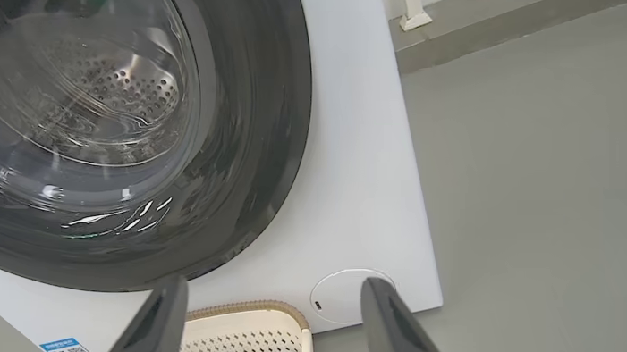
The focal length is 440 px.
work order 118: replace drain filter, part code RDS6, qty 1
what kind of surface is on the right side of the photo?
a plain grey floor
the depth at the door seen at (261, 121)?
roughly 36.9 cm
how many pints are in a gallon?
there are 8 pints in a gallon.
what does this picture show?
it shows a close, tilted view of a white front-loading washing machine with a light-coloured basket near it.
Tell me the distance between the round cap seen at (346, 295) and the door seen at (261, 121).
roughly 27.9 cm
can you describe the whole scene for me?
a white front-loading washing machine with a big dark round door fills the left side, and a metal drum with holes shows through the glass. a cream basket with a tan rim sits at the bottom between two dark gripper fingers. the right side is mostly plain grey floor.
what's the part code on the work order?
the part code is RDS6.
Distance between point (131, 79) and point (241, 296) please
roughly 28.5 cm
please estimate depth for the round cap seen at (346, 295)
roughly 55.1 cm
